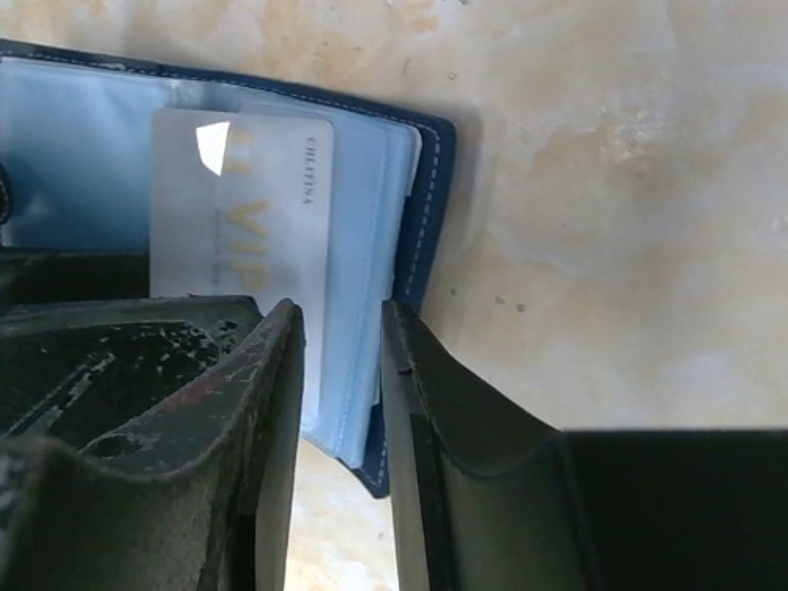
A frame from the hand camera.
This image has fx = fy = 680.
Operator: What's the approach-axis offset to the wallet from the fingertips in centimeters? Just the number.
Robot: 6.0
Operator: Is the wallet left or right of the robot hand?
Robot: left
